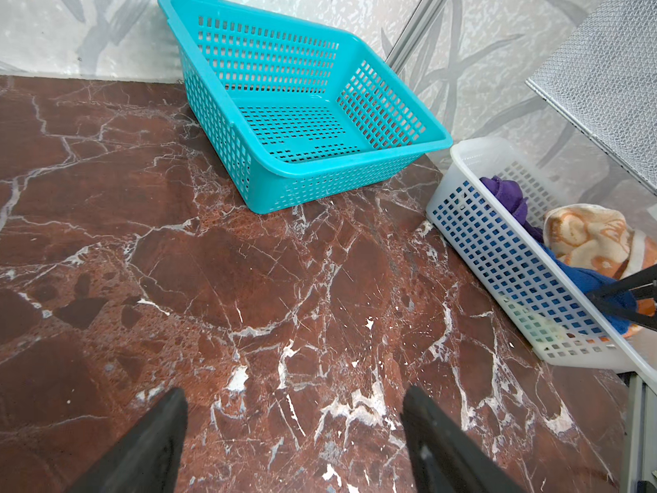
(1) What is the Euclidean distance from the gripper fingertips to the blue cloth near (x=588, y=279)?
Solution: I'd put it at 450 mm.
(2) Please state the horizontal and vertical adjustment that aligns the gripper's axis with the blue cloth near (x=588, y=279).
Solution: You'd move 374 mm right and 105 mm down.
